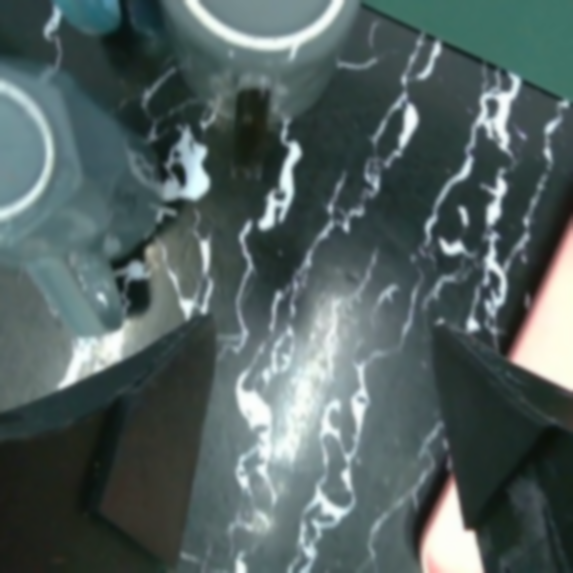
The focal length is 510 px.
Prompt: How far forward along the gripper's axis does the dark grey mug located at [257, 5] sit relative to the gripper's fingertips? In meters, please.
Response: 0.121

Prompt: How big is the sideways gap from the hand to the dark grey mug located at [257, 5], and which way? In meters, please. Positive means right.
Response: -0.028

